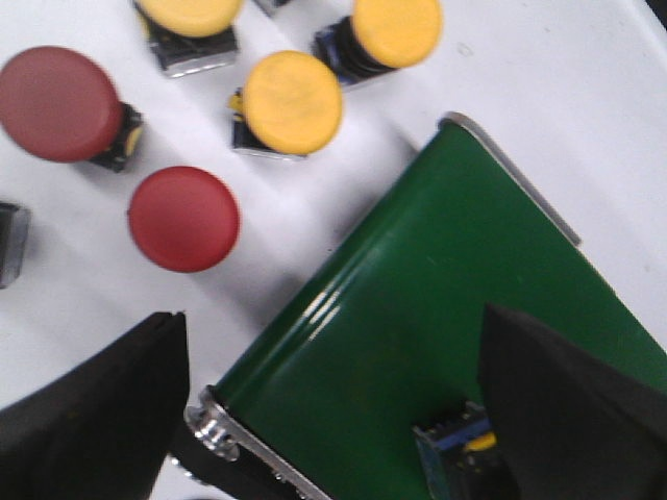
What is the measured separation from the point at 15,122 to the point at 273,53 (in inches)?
3.51

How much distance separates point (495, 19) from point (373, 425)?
231mm

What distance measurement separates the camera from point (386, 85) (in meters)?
0.279

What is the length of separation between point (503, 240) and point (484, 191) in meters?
0.023

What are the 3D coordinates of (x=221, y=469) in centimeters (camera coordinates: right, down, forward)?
(-4.2, 9.0, 19.1)

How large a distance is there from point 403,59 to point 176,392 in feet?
0.507

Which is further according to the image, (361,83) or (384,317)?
(361,83)

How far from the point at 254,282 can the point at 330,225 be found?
0.050m

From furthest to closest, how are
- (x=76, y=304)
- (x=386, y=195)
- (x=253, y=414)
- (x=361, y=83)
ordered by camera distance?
(x=361, y=83) > (x=76, y=304) > (x=386, y=195) > (x=253, y=414)

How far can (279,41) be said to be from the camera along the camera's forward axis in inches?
10.38

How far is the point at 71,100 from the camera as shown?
16.9 cm

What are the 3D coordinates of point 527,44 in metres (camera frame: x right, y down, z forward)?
(0.113, -0.107, 0.302)

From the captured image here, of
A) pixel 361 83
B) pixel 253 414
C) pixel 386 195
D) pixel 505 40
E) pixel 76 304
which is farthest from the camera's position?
pixel 505 40

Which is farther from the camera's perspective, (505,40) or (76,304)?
(505,40)

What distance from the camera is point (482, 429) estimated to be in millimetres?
198

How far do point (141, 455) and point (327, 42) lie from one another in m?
0.203

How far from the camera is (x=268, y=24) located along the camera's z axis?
0.262 meters

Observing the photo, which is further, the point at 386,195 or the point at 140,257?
the point at 140,257

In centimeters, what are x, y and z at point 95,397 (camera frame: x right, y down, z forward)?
(-3.5, 2.5, 7.6)

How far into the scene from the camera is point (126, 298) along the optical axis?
24.9 cm

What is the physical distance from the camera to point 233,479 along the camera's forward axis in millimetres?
195

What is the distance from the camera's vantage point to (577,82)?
31.2 centimetres

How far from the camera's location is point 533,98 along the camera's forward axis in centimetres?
30.4
